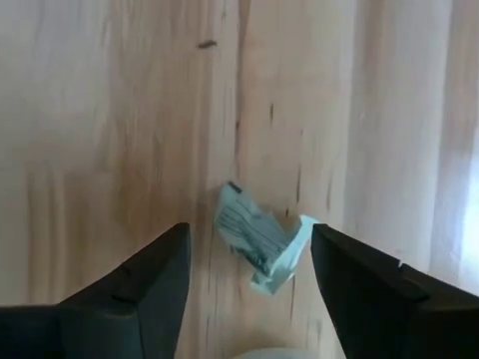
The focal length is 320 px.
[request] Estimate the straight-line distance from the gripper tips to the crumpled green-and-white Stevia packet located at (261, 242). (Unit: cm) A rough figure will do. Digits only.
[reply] 1
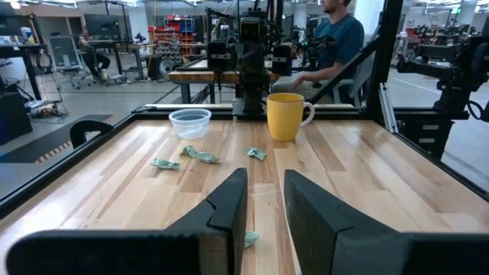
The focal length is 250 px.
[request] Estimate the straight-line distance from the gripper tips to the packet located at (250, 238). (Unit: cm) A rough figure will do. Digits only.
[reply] 23
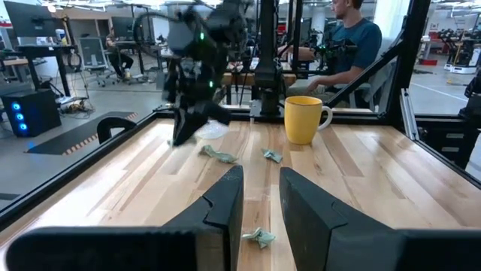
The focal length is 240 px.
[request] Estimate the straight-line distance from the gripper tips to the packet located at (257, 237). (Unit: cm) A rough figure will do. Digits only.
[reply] 23
